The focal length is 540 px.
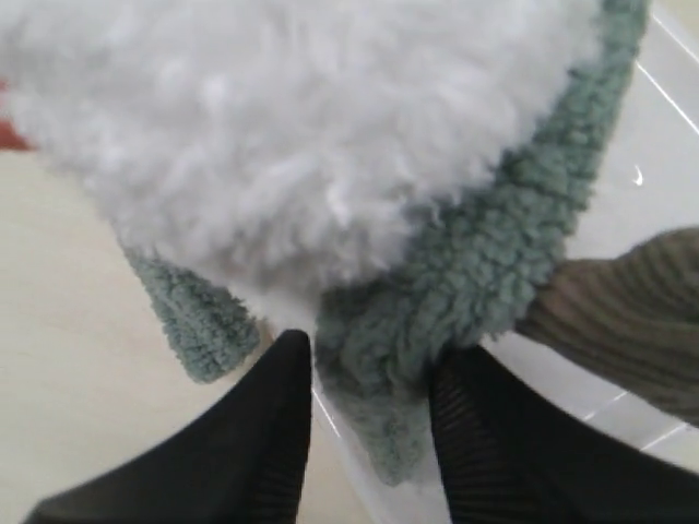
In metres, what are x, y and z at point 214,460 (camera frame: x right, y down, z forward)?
(-0.017, 0.027, 0.067)

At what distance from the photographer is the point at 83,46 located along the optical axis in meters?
0.063

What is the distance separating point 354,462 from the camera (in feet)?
0.677

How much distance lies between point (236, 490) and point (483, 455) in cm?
3.7

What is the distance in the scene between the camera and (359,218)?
0.080 metres

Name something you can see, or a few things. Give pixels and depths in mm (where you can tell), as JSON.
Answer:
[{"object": "white fluff", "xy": [306, 131]}, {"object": "scarf", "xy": [481, 273], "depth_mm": 98}]

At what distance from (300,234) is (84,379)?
20.7 cm

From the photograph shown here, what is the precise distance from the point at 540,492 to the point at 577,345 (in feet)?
0.160

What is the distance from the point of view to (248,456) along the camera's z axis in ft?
0.221

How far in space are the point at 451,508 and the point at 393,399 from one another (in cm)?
2.4

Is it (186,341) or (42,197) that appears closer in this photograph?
(186,341)

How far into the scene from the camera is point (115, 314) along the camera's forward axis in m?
0.247

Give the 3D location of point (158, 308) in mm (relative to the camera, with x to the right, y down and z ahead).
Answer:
(-63, 23, 180)

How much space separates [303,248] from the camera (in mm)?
84

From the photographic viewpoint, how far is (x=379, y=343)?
106 millimetres

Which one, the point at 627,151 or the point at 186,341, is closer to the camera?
the point at 186,341

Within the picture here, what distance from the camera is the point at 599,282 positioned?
0.093m

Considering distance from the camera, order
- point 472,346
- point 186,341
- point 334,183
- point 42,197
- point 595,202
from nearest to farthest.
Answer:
point 334,183, point 472,346, point 186,341, point 595,202, point 42,197
